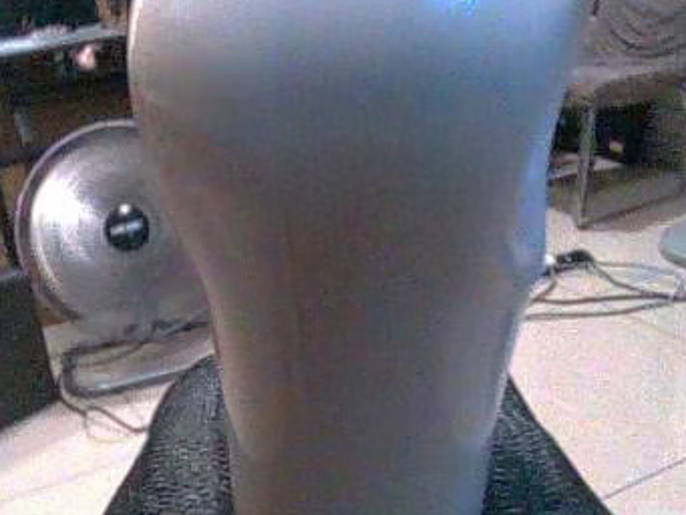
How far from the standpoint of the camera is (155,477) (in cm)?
6.4

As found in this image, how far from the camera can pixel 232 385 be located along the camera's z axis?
5.6 centimetres

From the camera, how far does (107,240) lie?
1476mm

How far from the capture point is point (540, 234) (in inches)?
2.56

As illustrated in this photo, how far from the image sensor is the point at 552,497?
67 mm
